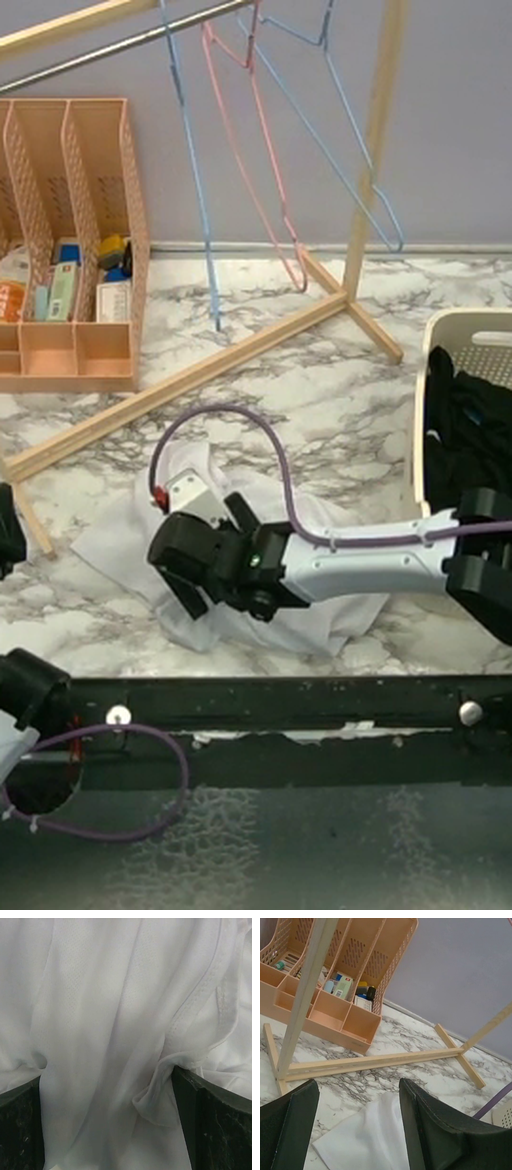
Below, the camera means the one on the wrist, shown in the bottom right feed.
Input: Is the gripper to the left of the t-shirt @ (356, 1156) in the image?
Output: no
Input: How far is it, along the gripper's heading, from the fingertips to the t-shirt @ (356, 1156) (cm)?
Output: Estimated 3.4 cm.
